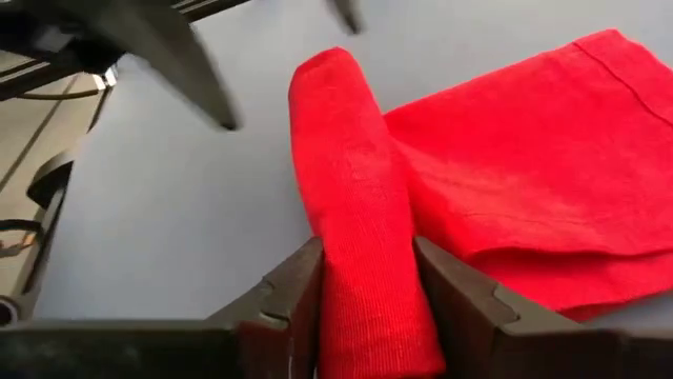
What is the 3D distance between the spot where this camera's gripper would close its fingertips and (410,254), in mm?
21

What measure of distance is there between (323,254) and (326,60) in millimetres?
86

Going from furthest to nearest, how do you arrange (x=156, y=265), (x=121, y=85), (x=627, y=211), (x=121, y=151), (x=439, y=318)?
1. (x=121, y=85)
2. (x=121, y=151)
3. (x=156, y=265)
4. (x=627, y=211)
5. (x=439, y=318)

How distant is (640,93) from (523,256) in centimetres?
8.8

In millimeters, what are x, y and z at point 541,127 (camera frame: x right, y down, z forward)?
(81, -25, 134)

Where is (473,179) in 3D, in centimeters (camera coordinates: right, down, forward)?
(5.1, -0.4, 12.7)

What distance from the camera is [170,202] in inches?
6.69

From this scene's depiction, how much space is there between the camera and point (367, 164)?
0.106 metres

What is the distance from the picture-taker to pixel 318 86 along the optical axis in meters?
0.133

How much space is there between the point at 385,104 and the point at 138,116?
0.183m

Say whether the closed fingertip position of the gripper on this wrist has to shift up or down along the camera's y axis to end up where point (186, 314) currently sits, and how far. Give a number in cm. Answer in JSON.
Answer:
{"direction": "down", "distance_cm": 2.7}

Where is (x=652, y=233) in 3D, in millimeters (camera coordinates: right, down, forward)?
(94, 13, 100)

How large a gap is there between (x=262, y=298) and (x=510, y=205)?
90 millimetres

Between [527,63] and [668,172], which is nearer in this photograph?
[668,172]

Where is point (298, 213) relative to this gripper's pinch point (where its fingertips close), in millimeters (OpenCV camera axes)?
(-27, -9, 36)

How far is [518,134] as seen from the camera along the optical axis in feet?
0.444

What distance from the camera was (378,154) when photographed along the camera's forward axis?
109 mm

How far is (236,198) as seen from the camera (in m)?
0.160

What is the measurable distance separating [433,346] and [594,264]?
2.35 inches

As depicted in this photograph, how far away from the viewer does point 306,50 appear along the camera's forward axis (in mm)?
244

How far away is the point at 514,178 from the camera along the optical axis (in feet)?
0.407

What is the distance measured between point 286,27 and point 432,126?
7.54 inches

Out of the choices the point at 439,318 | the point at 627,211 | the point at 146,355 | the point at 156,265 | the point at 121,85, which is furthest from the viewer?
the point at 121,85

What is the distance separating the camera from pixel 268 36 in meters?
0.280

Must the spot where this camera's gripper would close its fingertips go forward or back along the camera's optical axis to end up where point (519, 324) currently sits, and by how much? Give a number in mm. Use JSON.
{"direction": "back", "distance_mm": 52}

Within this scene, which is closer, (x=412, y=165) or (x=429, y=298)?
(x=429, y=298)
